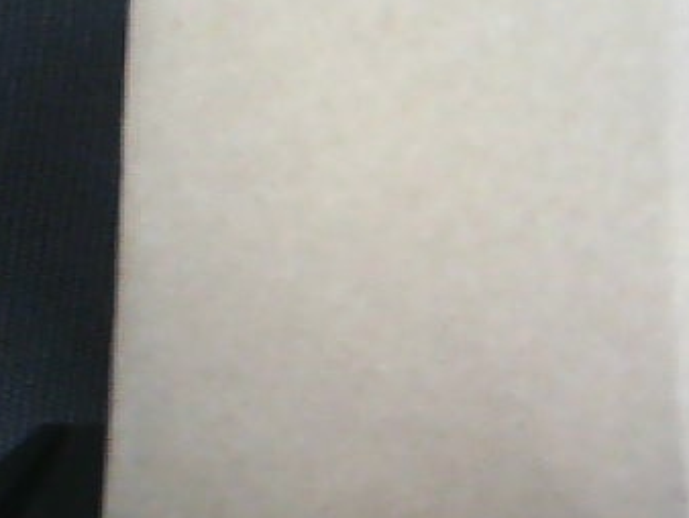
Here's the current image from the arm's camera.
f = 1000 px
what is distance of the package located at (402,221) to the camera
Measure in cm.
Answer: 7.9
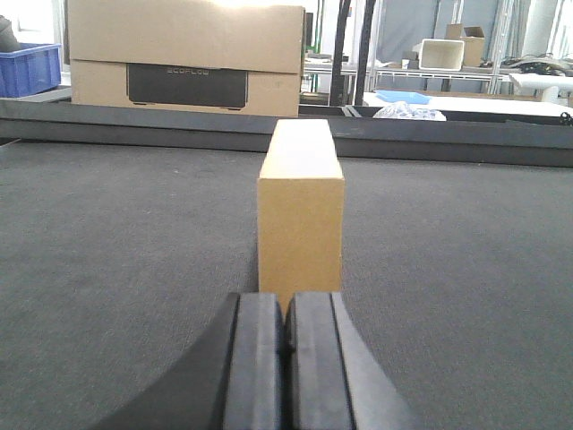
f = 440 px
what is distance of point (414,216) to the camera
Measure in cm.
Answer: 65.1
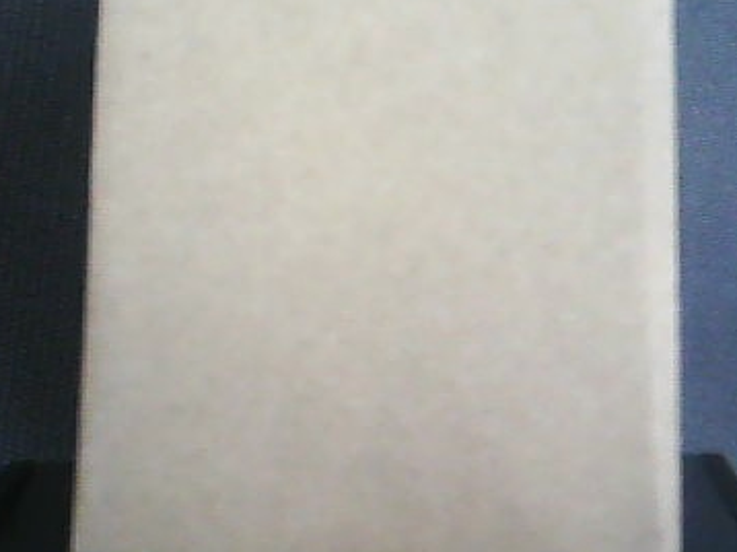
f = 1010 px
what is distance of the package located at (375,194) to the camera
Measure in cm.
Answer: 8.1
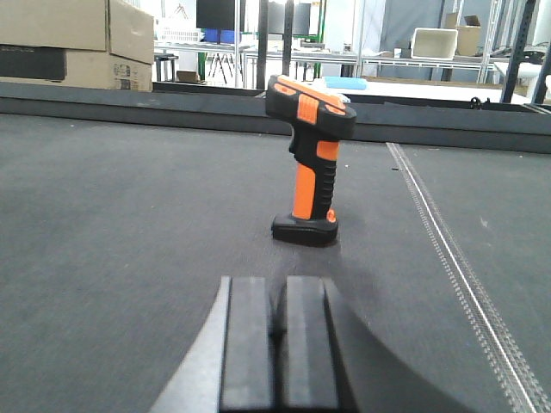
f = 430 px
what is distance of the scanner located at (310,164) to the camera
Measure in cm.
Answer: 48.0
